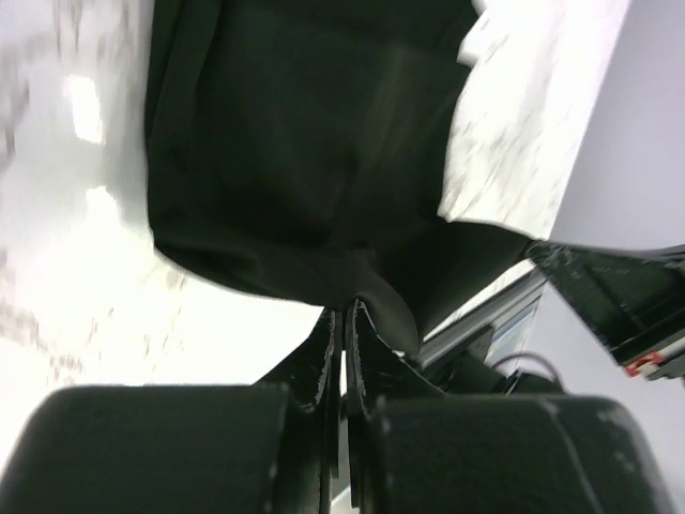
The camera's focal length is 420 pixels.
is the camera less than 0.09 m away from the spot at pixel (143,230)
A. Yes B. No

B

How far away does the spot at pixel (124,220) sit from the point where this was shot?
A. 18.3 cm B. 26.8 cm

A

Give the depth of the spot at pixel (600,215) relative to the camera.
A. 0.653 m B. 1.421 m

A

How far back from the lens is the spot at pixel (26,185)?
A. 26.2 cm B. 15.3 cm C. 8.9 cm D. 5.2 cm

B

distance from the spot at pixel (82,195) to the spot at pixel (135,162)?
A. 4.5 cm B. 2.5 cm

B

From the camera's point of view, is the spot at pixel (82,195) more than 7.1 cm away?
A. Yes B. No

A

